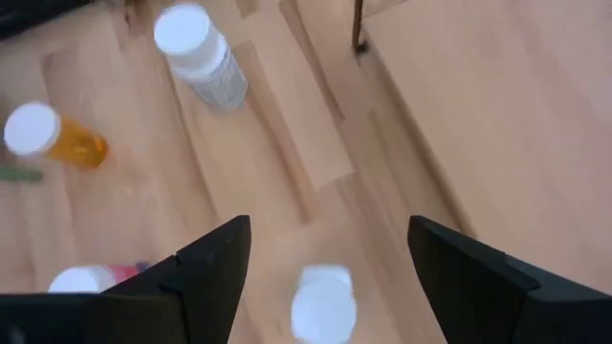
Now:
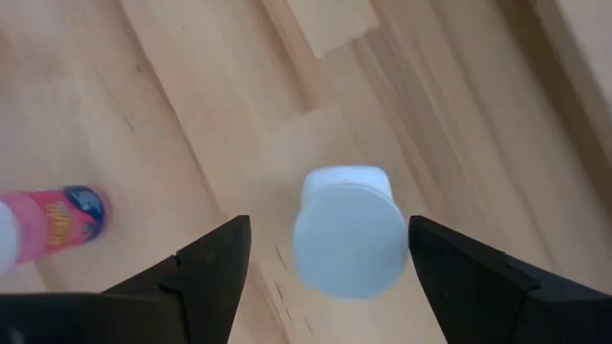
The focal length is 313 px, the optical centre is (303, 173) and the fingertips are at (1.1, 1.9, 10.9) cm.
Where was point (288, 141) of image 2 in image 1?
[291, 244]
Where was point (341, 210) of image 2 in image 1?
[321, 292]
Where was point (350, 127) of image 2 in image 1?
[333, 237]
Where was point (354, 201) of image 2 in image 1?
[328, 287]
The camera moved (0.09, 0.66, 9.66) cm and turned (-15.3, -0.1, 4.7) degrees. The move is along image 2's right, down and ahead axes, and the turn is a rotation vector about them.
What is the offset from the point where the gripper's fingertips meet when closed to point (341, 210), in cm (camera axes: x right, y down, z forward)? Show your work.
Same point in image 1: (321, 292)
Lens distortion: small, but the parallax is too slight for a reliable depth
Depth ≈ 10.4 cm
Right of the camera = (x − centre x) × depth ÷ focal length = (341 − 303) × 10.4 ÷ 313 = 1.3 cm
Down from the camera = (y − centre y) × depth ÷ focal length = (210 − 173) × 10.4 ÷ 313 = 1.2 cm
From the fingertips = (right, down, depth) − fingertips = (1.3, 1.2, 10.4) − (1.1, 1.9, 10.9) = (0.2, -0.7, -0.5) cm
Between the fingers? yes
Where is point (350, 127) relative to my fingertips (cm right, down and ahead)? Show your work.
Same point in image 1: (333, 237)
Lens distortion: small
Corrected for the turn = (333, 237) rotated by (15.3, 0.1, -4.7) degrees = (335, 150)
Shift in y = 150 − 127 = 23 px
Pixels from centre = 150 − 173 = -23 px
Depth = (focal length × move down − pixels from centre × move ahead) ÷ shift = (313 × 0.66 − (-23) × 9.66) ÷ 23 = (206.58 − (-222.18)) ÷ 23 = 428.76 ÷ 23 = 18.6 cm
Right of the camera = (x − centre x) × depth ÷ focal length = (350 − 303) × 18.6 ÷ 313 = 2.8 cm
Down from the camera = (y − centre y) × depth ÷ focal length = (127 − 173) × 18.6 ÷ 313 = -2.7 cm
From the fingertips = (right, down, depth) − fingertips = (2.8, -2.7, 18.6) − (1.1, 1.9, 10.9) = (1.7, -4.6, 7.7) cm
Between the fingers? no
